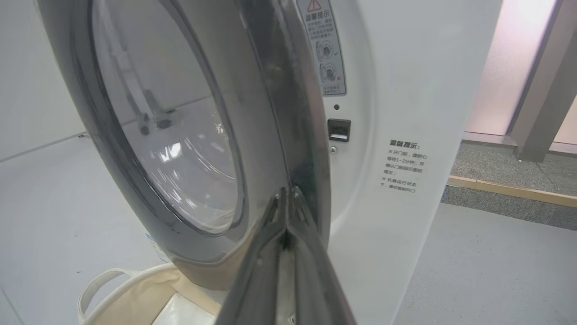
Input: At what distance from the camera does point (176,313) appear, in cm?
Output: 45.1
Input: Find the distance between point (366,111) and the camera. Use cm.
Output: 18.4
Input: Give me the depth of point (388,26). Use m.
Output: 0.149
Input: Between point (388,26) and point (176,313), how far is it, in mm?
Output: 585
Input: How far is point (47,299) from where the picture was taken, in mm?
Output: 605
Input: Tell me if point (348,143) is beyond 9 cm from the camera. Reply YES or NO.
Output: YES
